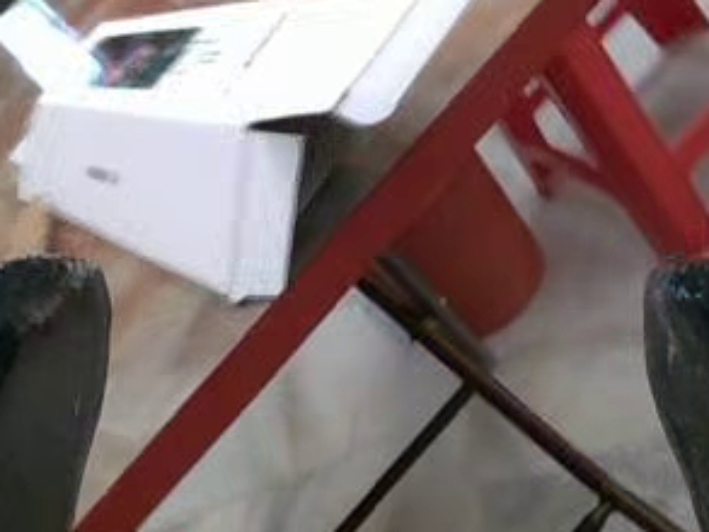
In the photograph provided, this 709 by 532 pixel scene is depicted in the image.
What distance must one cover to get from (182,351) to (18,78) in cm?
53.9

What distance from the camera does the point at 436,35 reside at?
277 millimetres

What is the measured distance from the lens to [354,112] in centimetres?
27.0

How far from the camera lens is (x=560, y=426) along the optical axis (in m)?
1.138

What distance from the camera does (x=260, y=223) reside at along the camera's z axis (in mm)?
308

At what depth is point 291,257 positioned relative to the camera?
0.319 m

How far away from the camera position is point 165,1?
0.641 metres

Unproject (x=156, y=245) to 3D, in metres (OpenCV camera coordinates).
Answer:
(-0.074, -0.007, 0.362)

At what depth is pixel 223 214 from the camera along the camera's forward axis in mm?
314

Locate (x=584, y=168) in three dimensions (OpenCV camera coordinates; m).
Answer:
(0.267, -0.115, 1.165)

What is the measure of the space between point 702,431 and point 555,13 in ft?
0.836

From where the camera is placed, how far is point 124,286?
0.398 meters

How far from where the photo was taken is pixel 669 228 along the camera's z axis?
3.629 ft

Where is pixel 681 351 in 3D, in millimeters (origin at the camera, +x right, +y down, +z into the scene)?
(31, 8, 95)
